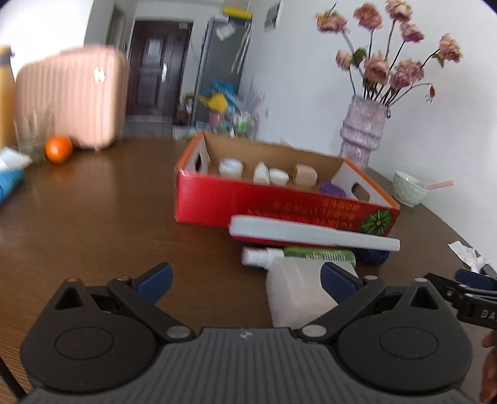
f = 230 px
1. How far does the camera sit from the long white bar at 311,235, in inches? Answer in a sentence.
Seen from the camera, the long white bar at 311,235 lies at a depth of 9.7 in.
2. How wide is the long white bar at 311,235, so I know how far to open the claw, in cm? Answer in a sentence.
The width across the long white bar at 311,235 works out to 2.2 cm.
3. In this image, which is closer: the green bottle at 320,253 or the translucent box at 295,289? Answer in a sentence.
Comparing the green bottle at 320,253 and the translucent box at 295,289, the smaller distance from the camera belongs to the translucent box.
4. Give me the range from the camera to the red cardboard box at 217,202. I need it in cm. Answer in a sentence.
The red cardboard box at 217,202 sits 27.5 cm from the camera.
